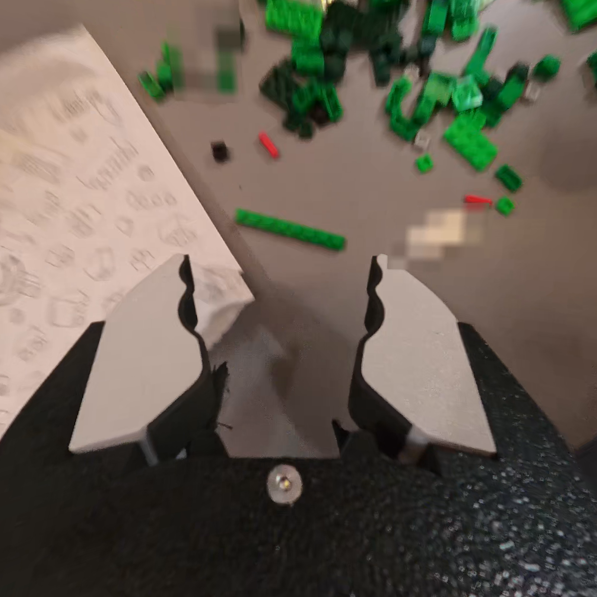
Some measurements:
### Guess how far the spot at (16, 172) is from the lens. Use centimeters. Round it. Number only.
14

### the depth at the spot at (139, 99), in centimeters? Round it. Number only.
16

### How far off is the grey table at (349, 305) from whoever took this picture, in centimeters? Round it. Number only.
18

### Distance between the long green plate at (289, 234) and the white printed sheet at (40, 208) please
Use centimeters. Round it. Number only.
13

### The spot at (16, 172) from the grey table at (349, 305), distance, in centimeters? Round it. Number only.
19

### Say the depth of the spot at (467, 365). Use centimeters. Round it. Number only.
8

